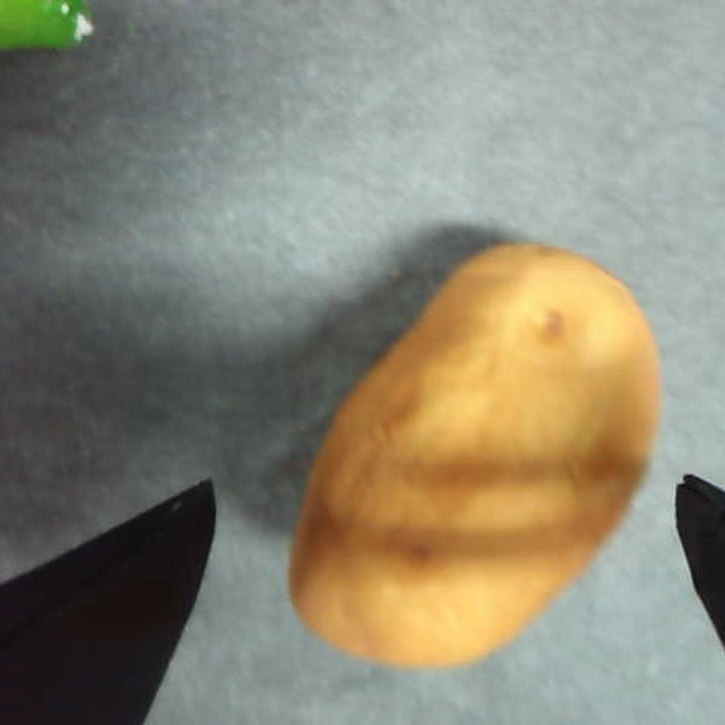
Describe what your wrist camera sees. A yellowish-brown potato lies on a grey, fabric-like surface, with dark shadows falling across and beside it. The black tips of your gripper show at the lower left and right edges. Part of a shiny green object is visible in the top left corner.
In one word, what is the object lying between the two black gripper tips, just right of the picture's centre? Potato
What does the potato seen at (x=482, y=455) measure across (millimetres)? 57
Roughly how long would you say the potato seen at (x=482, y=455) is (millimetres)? 93
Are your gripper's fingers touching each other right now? No, they're apart.
